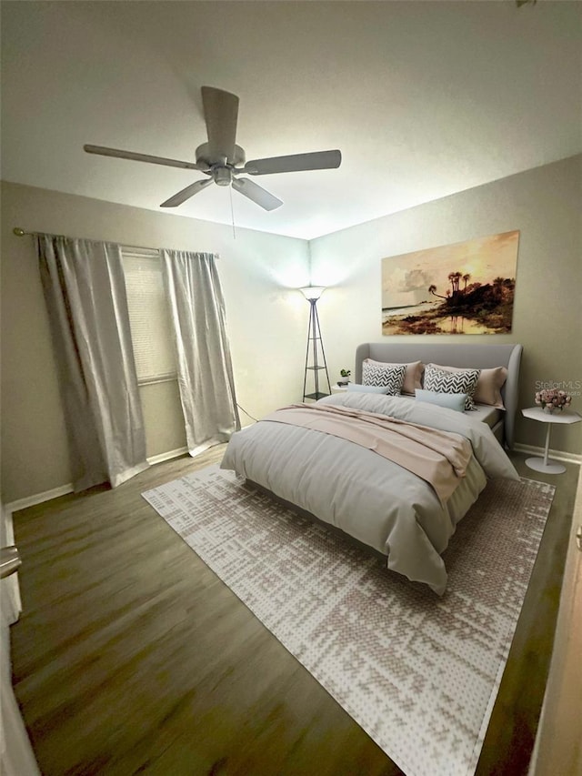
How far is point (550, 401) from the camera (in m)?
2.520
